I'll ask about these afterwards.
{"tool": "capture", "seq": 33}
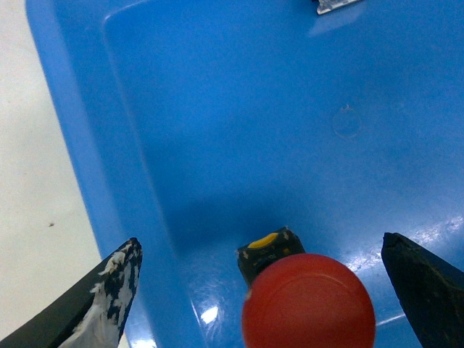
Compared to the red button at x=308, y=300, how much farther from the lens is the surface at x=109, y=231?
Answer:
It's 5.8 cm farther away.
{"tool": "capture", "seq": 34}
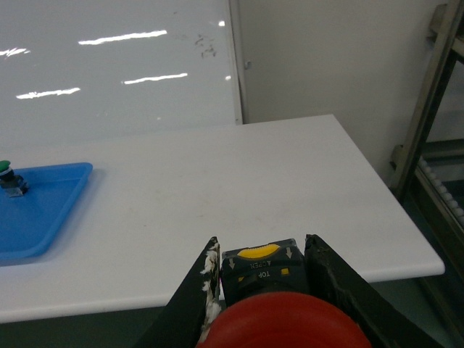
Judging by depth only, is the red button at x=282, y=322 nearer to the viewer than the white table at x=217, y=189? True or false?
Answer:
true
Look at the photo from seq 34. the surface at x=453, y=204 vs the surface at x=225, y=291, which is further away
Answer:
The surface at x=453, y=204 is more distant.
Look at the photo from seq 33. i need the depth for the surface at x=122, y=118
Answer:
15.3 cm from the camera.
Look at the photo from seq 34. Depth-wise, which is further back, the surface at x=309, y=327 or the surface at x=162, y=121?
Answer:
The surface at x=162, y=121 is further.
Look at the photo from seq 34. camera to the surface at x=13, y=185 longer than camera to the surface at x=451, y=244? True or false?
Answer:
false
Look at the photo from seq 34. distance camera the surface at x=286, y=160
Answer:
It's about 65.7 cm away.
